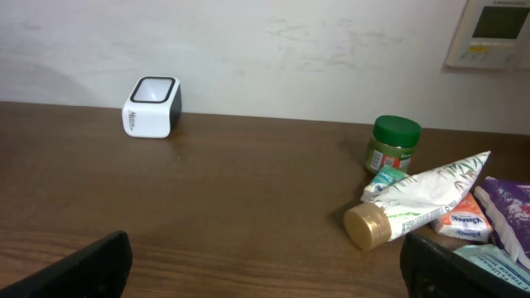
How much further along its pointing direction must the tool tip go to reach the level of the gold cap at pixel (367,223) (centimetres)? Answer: 15.4
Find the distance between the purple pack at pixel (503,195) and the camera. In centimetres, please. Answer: 32.0
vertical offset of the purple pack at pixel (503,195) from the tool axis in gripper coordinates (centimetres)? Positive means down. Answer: 11.4
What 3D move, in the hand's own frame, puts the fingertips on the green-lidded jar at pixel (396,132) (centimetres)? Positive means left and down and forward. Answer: (-19.3, 7.0, 29.5)
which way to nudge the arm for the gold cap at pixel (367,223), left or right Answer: right
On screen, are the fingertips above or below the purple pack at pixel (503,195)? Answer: below
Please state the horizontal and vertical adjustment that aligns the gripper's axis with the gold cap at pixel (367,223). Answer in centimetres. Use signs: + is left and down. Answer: (-11.0, 11.9)
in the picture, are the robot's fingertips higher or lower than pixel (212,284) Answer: higher
